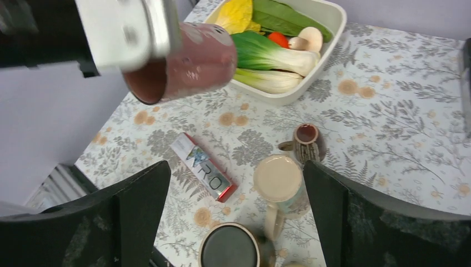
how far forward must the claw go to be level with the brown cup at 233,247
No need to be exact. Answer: 2 centimeters
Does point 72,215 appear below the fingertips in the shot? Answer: yes
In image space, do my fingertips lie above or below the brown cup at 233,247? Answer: above
